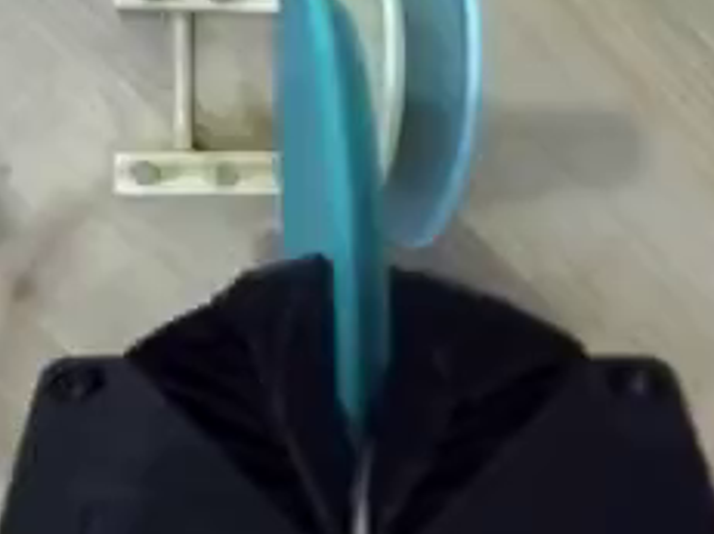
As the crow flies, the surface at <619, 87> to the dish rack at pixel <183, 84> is 0.172 m.
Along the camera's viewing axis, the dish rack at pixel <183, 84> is 0.420 m out.
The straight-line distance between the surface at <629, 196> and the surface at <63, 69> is 0.226 m.
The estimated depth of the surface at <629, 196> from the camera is 0.454 m.
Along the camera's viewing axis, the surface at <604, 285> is 0.457 m out.
